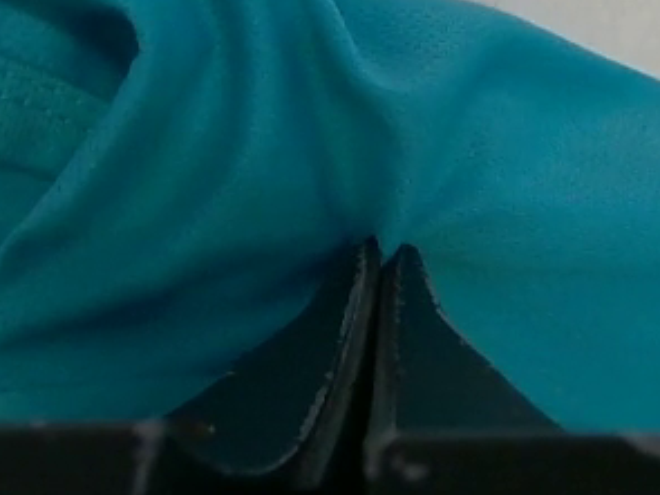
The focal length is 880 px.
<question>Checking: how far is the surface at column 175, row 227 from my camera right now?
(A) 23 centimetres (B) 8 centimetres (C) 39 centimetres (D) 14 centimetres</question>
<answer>(D) 14 centimetres</answer>
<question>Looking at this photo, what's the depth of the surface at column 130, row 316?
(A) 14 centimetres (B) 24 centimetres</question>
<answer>(A) 14 centimetres</answer>
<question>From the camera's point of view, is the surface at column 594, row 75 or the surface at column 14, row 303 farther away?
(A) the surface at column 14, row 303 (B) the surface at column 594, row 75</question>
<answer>(B) the surface at column 594, row 75</answer>
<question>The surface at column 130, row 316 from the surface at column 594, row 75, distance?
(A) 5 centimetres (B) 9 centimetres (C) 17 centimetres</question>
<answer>(B) 9 centimetres</answer>
